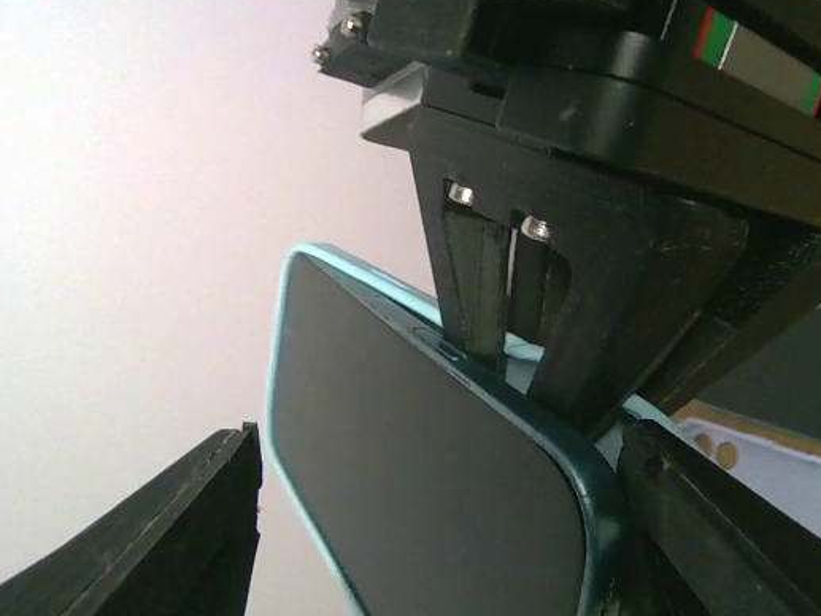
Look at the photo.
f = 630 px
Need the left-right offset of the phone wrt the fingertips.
4 mm to the right
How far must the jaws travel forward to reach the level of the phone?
9 mm
